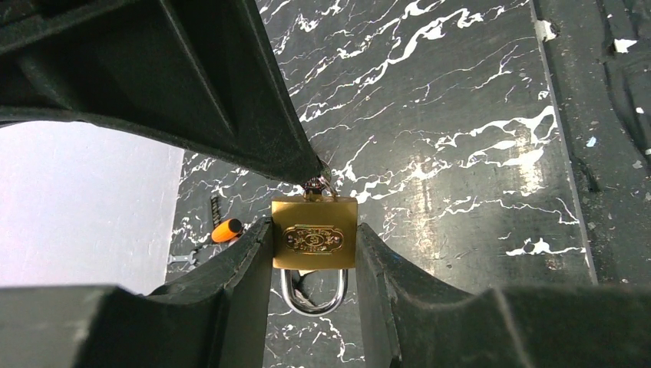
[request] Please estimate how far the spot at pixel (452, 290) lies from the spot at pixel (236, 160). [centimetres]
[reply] They're about 8.3 centimetres apart.
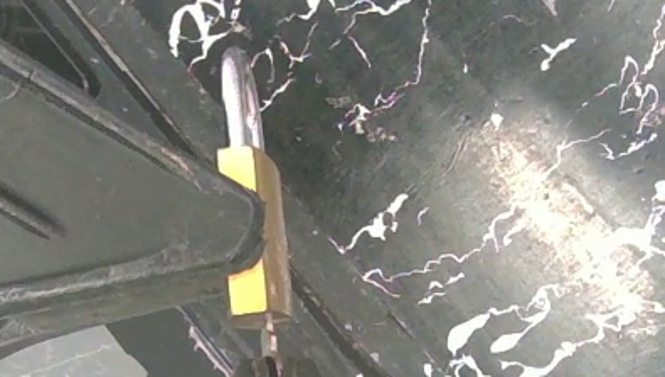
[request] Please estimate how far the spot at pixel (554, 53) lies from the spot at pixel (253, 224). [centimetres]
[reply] They're about 21.3 centimetres apart.
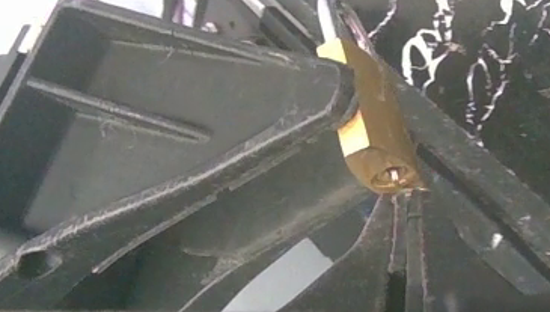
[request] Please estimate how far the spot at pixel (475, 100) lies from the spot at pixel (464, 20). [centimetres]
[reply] They're about 4.1 centimetres apart.
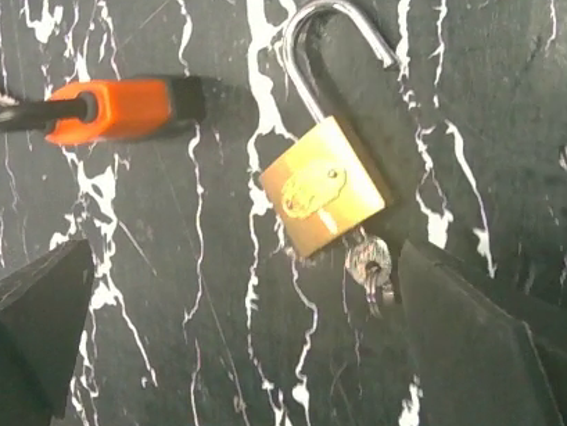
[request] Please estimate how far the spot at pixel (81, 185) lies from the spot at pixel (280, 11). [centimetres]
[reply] They're about 13.4 centimetres apart.
